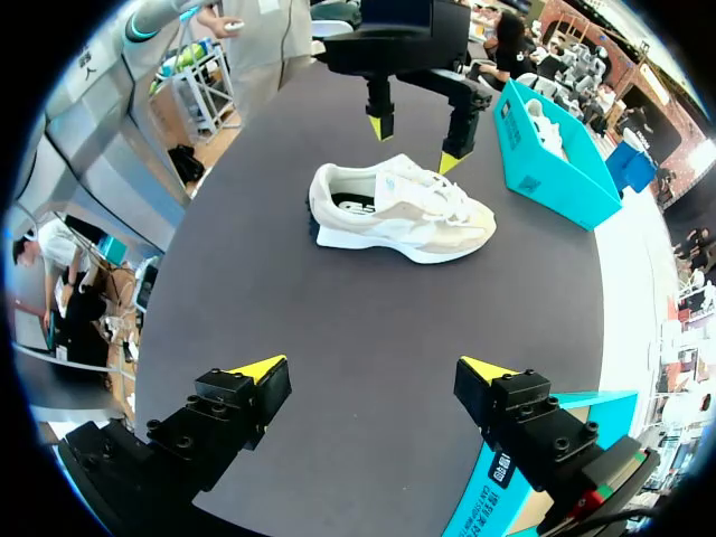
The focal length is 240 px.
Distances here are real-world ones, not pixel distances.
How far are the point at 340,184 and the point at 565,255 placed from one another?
485 millimetres

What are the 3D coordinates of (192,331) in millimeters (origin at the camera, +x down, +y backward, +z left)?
(93, -296, 298)

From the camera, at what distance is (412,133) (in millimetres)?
456

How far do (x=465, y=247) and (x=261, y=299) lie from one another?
31.5 centimetres

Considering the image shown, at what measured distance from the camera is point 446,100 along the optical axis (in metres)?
0.528

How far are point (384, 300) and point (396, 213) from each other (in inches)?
5.08

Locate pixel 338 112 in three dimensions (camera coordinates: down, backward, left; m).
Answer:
(-0.395, -0.468, 0.086)

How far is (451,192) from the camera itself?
0.300m

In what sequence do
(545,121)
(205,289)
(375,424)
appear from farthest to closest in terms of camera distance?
(545,121), (205,289), (375,424)

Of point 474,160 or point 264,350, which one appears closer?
point 264,350

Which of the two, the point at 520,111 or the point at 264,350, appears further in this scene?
the point at 520,111

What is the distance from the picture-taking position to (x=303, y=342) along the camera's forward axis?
0.311 meters

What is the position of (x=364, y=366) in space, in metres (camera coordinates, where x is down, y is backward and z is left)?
(0.126, -0.308, 0.013)

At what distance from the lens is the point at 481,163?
0.446 metres

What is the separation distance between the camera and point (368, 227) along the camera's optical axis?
0.969 ft

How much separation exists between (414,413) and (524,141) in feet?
1.778

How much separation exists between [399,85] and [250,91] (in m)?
0.607

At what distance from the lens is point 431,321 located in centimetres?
33.3

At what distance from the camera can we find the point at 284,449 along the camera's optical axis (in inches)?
10.13

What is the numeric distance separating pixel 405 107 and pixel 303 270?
486mm

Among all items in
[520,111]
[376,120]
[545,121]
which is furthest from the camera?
[545,121]

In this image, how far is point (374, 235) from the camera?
315mm

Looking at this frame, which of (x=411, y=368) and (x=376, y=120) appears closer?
(x=376, y=120)
